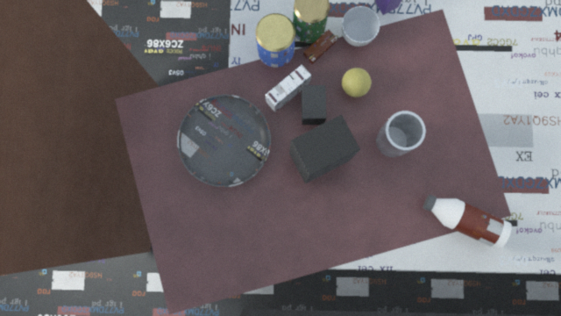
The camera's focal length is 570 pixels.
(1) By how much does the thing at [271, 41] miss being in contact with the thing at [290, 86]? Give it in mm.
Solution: 32 mm
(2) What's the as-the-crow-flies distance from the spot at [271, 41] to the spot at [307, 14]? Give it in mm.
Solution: 82 mm
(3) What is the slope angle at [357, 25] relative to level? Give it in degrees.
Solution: 1°
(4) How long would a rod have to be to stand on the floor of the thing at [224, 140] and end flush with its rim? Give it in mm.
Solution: 17 mm
